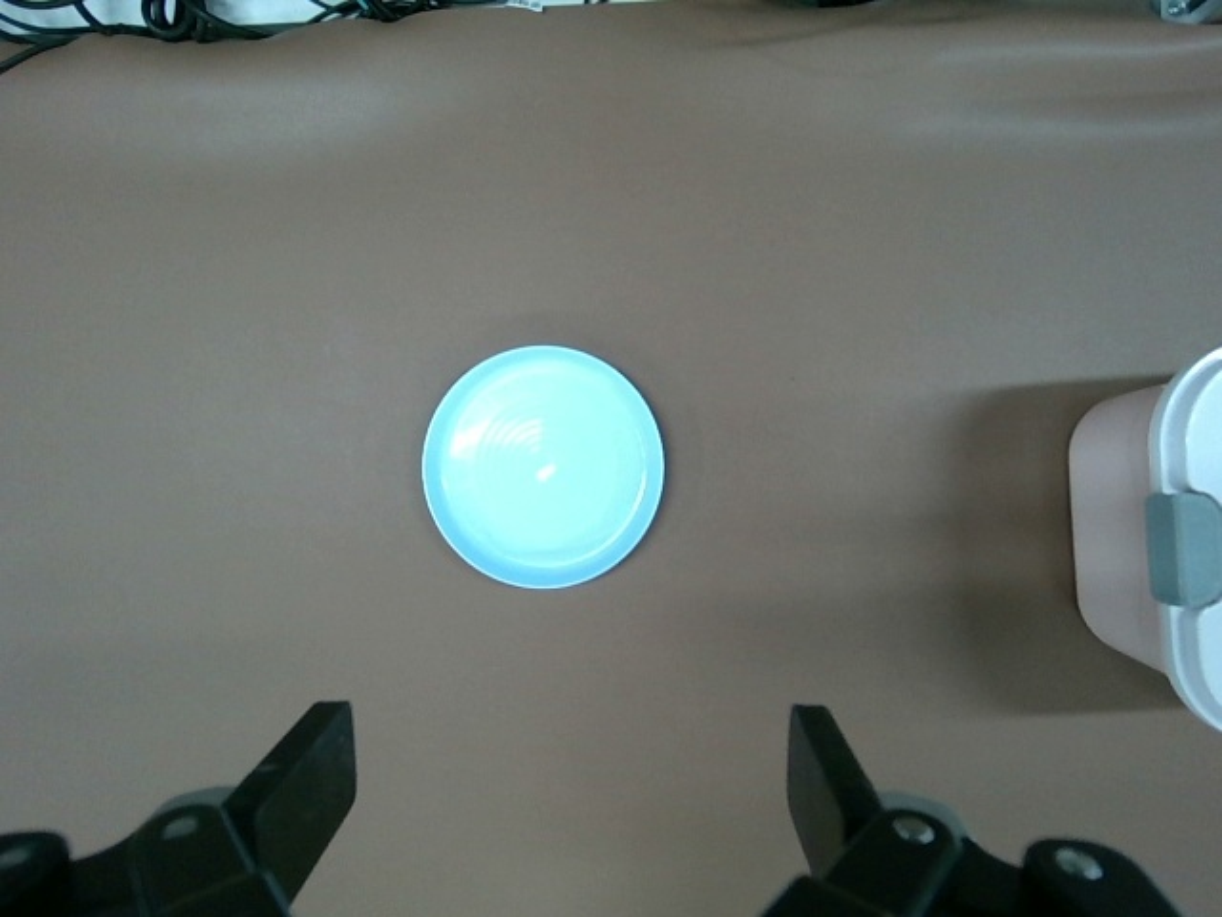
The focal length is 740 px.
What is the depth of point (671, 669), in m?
0.580
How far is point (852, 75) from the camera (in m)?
0.580
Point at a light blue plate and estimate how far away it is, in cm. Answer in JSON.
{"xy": [541, 444], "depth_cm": 57.8}
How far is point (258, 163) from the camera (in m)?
0.591
